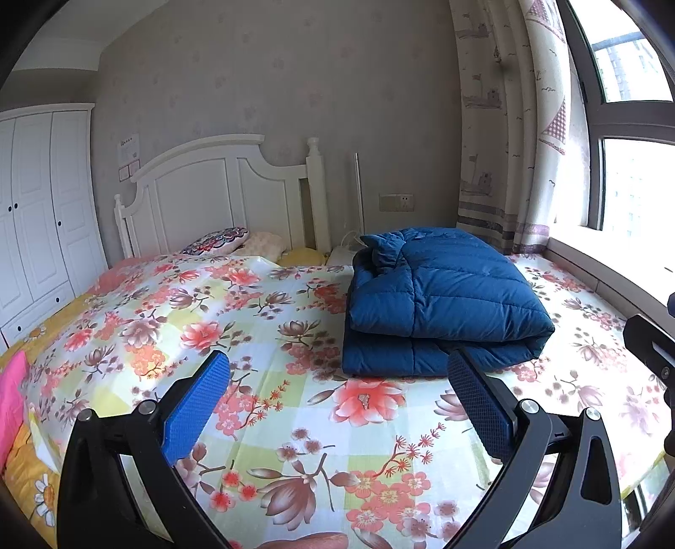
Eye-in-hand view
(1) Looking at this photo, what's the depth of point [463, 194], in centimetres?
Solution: I'd say 94.0 cm.
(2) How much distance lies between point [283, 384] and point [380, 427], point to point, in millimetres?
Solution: approx 125 mm
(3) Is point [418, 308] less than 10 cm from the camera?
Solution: No.
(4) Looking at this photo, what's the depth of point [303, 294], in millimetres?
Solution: 502 mm, roughly.
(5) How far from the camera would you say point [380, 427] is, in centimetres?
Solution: Approximately 22.0 cm.
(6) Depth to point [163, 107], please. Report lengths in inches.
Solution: It's 43.1 in away.
